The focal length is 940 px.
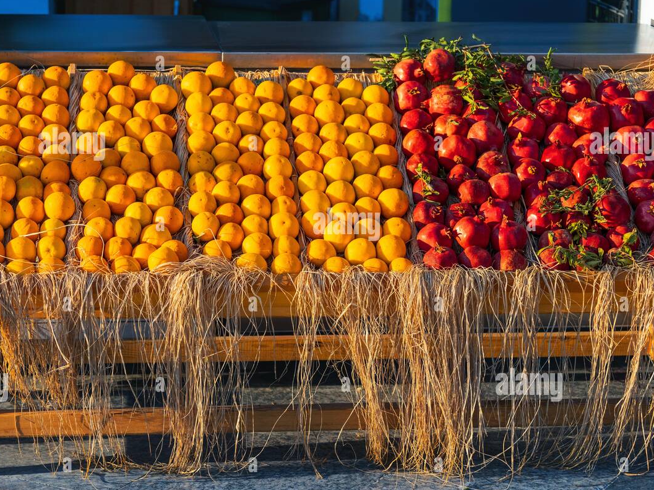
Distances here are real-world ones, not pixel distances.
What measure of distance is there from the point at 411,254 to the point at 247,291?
0.61 meters

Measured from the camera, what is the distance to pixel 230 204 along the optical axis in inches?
131

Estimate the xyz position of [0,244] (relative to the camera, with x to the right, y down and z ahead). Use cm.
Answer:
(-109, 0, 316)

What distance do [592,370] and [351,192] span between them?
1.05 meters

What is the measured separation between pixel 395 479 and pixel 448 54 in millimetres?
1704

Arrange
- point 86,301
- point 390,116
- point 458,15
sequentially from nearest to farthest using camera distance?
point 86,301
point 390,116
point 458,15

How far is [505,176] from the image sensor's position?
344 cm

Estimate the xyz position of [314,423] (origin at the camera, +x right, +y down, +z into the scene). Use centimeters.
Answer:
(-5, 64, 335)

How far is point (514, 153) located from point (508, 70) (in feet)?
1.35

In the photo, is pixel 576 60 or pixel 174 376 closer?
pixel 174 376

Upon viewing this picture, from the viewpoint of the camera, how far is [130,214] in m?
3.29

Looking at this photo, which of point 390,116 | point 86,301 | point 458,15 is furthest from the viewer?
point 458,15

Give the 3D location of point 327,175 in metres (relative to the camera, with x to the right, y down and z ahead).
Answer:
(0.00, -0.26, 3.50)

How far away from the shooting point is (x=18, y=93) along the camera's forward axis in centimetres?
357

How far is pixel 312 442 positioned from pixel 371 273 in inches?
34.6

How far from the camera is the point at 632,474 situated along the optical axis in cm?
334

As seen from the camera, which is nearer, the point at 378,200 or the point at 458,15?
the point at 378,200

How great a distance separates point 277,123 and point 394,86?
540 millimetres

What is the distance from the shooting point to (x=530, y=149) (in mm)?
3597

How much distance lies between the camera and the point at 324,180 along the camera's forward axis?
3456mm

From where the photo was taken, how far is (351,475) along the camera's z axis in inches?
132

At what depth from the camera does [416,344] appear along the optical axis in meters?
3.14
